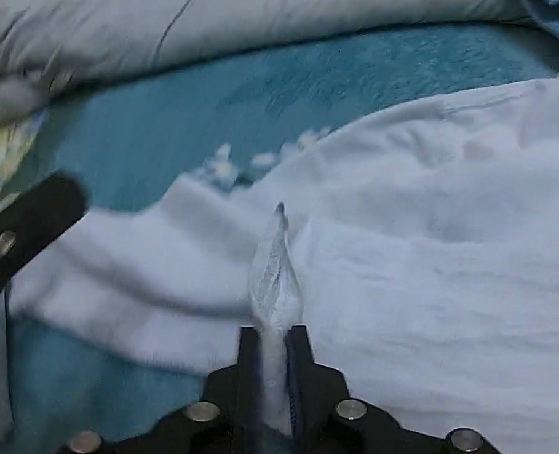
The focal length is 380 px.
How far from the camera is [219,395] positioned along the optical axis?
0.090 metres

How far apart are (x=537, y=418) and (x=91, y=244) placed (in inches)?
9.04

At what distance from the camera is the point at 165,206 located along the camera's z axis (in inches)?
7.73

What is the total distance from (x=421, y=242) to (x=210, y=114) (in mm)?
184

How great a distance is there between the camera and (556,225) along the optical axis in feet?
0.455

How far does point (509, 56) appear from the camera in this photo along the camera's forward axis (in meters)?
0.202

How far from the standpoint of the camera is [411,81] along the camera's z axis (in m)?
0.220

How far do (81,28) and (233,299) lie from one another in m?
0.354

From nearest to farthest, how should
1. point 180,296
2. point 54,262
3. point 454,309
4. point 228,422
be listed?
1. point 228,422
2. point 454,309
3. point 180,296
4. point 54,262

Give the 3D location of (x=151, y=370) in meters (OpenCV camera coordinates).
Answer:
(-0.064, 0.072, 0.173)

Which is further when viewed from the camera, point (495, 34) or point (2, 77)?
point (2, 77)

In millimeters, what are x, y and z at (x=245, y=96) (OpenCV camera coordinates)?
(-25, -97, 269)

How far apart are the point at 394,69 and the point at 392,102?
0.114 ft

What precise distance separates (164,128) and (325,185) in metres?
0.159

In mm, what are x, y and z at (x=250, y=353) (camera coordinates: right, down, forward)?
(-8, 37, 107)

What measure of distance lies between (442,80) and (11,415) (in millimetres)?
361

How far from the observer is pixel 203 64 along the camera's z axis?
0.314 m

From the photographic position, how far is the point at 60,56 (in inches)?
13.64

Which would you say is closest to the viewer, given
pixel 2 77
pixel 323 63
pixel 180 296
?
pixel 180 296

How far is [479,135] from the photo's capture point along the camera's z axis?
0.174 metres

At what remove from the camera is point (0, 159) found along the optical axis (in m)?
0.409

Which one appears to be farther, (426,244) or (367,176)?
(367,176)

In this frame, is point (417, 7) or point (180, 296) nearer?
point (180, 296)
